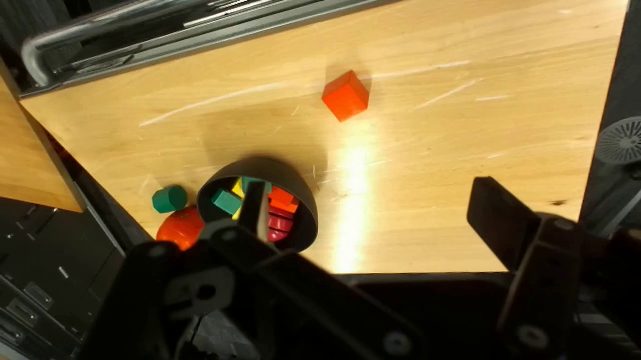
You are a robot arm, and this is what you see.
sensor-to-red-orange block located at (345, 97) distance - 15.3 in
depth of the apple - 23.3 in
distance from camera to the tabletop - 16.6 in
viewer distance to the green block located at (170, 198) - 22.6 in
